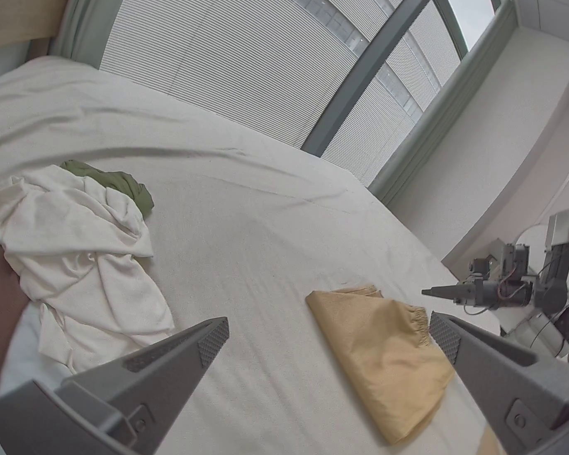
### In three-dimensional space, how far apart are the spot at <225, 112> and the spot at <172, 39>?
They're about 47.3 cm apart.

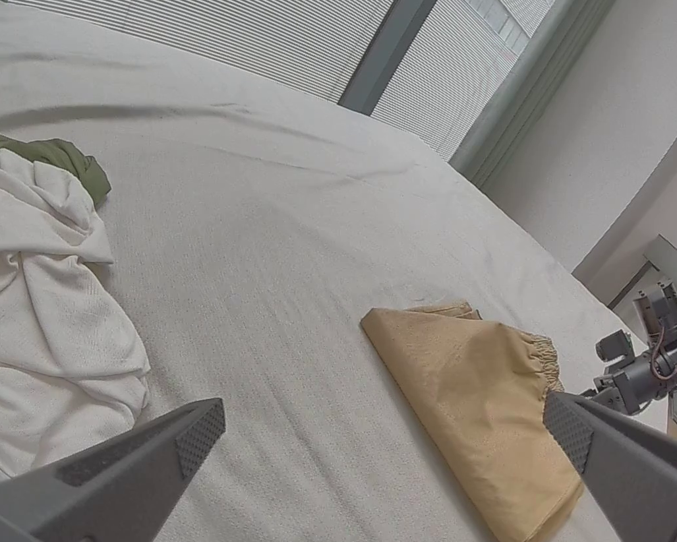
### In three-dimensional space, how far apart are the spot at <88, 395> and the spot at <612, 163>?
They're about 219.4 cm apart.

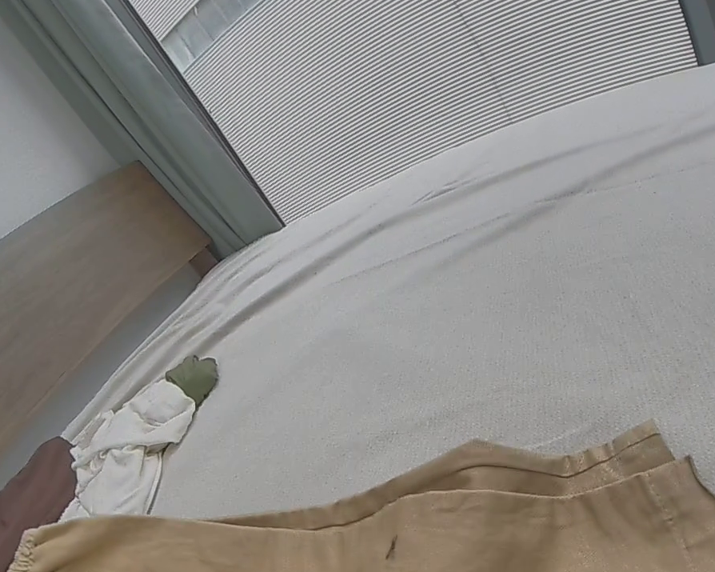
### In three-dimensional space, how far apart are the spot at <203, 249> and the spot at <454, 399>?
They're about 139.3 cm apart.

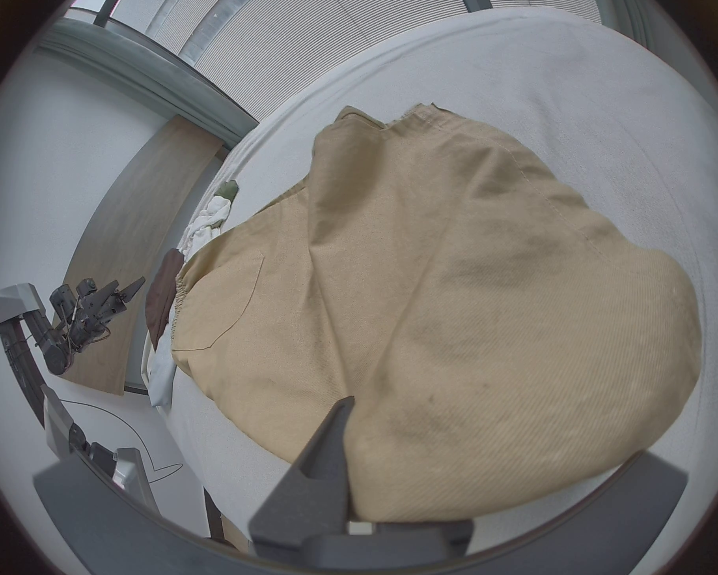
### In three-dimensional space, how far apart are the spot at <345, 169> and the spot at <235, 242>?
They're about 20.5 cm apart.

